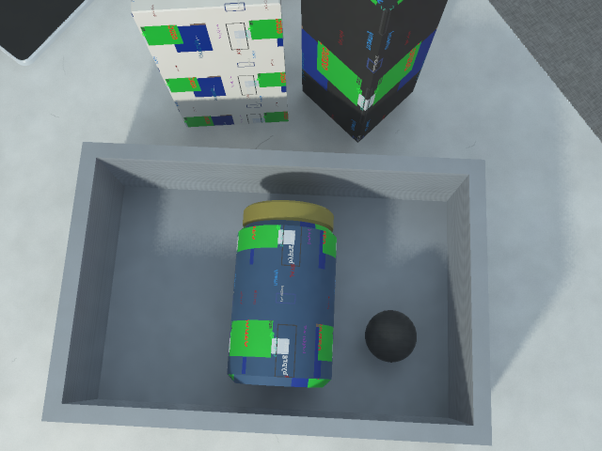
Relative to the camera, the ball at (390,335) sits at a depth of 44.1 cm.
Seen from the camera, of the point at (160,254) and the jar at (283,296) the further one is the point at (160,254).
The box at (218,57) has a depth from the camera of 41.6 cm.
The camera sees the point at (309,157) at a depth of 44.1 cm.
